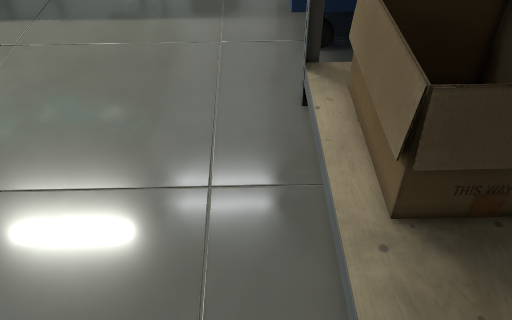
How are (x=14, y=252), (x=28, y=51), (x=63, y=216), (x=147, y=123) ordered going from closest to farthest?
1. (x=14, y=252)
2. (x=63, y=216)
3. (x=147, y=123)
4. (x=28, y=51)

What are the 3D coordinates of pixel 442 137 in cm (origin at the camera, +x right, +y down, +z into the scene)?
(23.6, -2.8, 57.1)

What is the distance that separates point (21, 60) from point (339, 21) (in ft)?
3.122

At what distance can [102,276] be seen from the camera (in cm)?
73.7

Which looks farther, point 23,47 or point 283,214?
point 23,47

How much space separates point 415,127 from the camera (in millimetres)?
581

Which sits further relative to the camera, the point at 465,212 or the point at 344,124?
the point at 344,124

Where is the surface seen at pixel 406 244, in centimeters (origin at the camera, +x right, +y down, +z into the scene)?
(22.0, 12.3, 65.9)

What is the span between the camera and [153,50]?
1.300m

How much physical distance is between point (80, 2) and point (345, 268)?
53.82 inches

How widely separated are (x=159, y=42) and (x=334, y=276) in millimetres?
908

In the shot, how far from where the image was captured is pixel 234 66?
123.2cm

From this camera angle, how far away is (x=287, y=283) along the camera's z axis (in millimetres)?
727

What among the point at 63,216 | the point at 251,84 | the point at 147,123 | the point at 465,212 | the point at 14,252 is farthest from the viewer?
the point at 251,84

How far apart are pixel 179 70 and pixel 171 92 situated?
4.20 inches

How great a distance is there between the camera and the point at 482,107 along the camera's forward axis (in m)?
0.547

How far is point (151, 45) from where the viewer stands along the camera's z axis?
4.339 ft

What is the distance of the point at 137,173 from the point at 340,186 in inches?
16.46

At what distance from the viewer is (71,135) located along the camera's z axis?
1.011 m

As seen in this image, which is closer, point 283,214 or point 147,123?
point 283,214

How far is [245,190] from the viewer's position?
88.2 centimetres

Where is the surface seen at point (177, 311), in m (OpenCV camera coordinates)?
(-0.120, 0.232, 0.690)

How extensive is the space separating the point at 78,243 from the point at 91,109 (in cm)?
40.9
